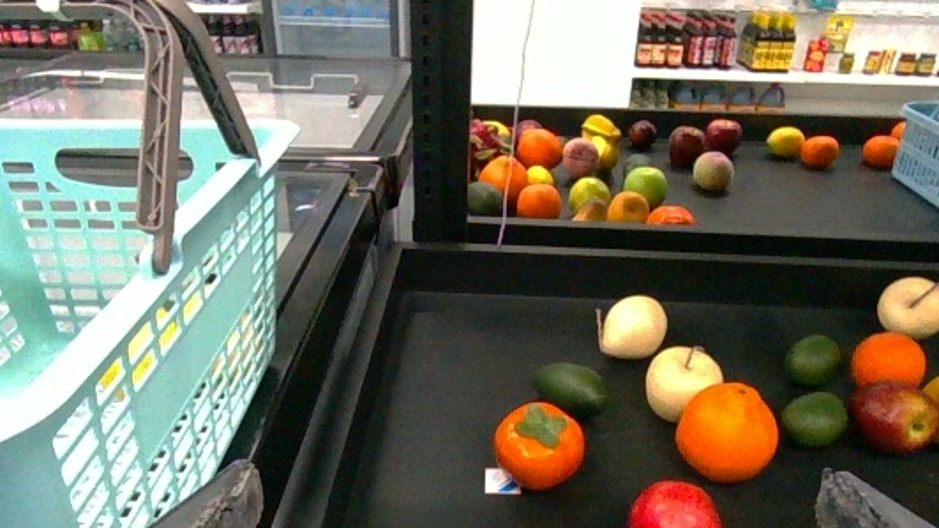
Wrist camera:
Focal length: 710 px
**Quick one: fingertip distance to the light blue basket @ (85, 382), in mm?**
About 204 millimeters

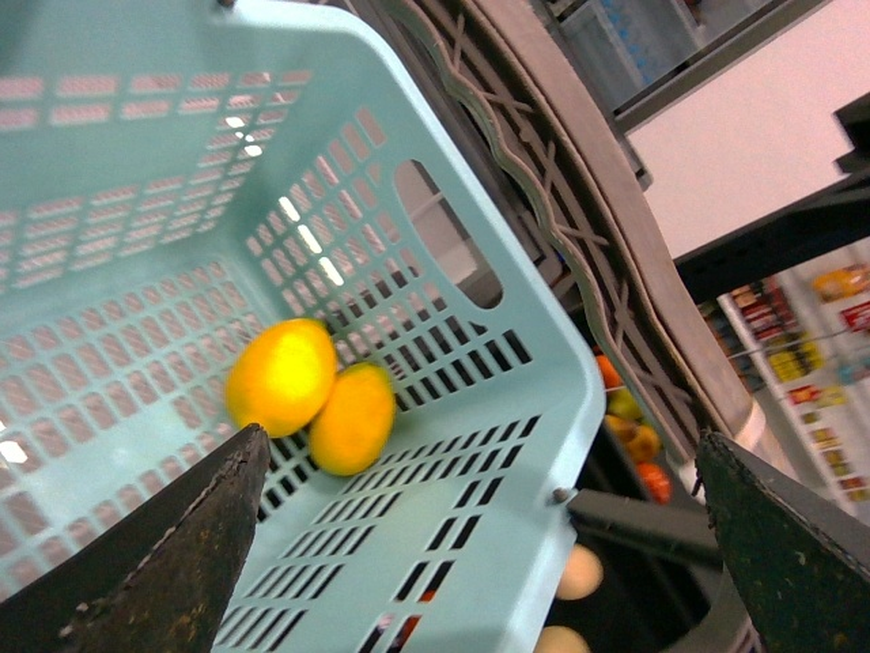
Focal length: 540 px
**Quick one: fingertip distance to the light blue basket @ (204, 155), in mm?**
About 278 millimeters

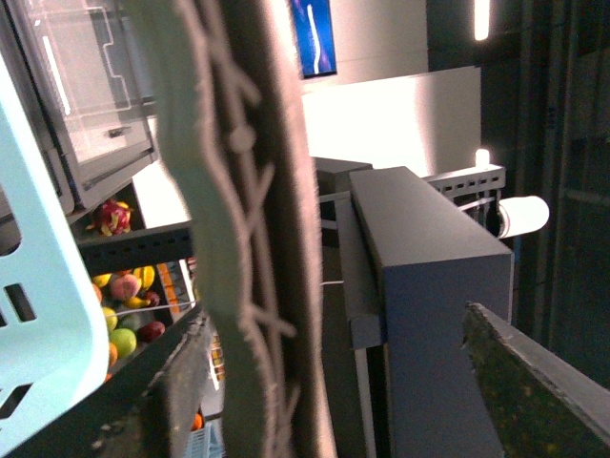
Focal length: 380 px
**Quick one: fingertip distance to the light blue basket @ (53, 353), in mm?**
About 205 millimeters

